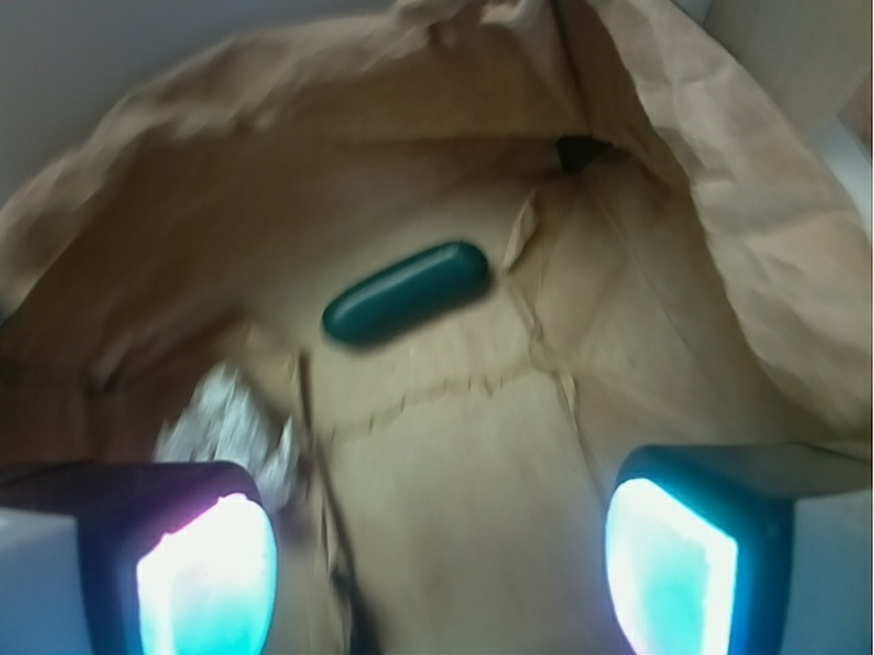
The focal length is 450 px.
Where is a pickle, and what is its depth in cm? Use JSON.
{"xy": [407, 292], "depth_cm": 18.4}
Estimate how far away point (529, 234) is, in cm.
18.4
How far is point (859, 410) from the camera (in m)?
0.071
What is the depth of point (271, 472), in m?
0.166
